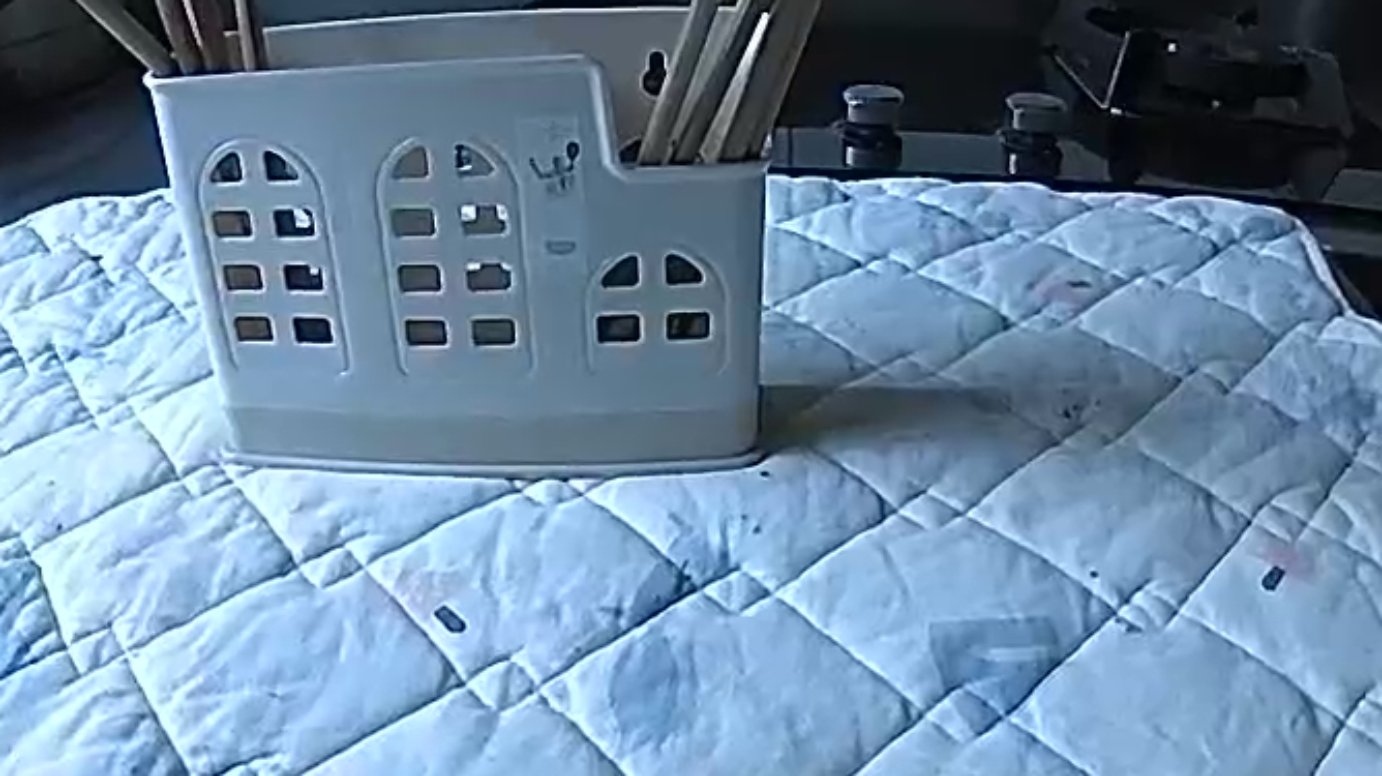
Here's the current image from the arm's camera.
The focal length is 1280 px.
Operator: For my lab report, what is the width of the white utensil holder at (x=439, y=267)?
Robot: 19 centimeters
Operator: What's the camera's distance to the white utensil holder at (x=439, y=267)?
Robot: 39 centimeters
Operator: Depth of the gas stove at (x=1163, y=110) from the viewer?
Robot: 79 centimeters
